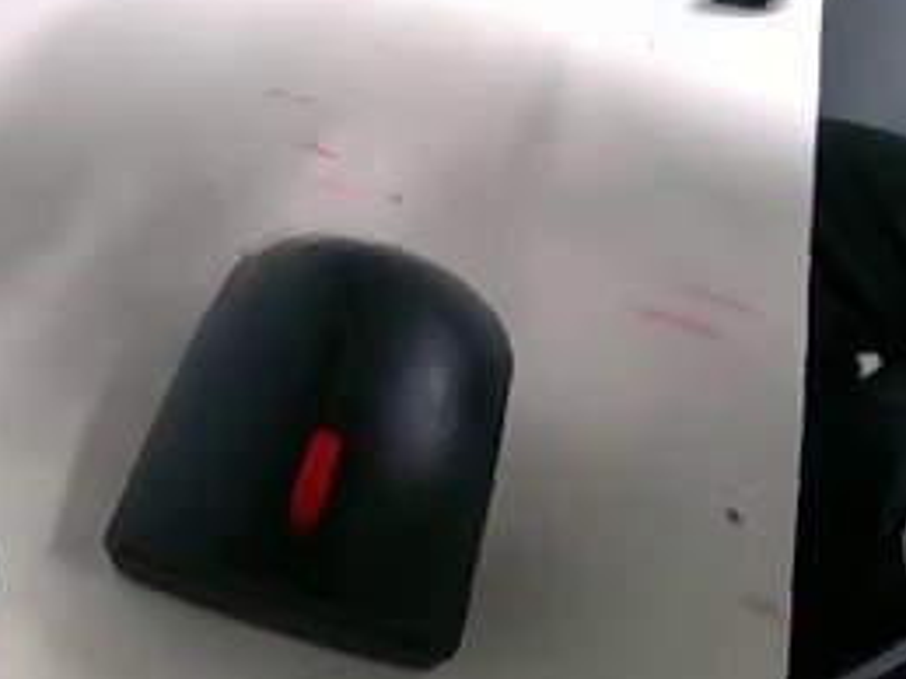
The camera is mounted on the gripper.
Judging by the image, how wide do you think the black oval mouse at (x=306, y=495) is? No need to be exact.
Approx. 6 cm
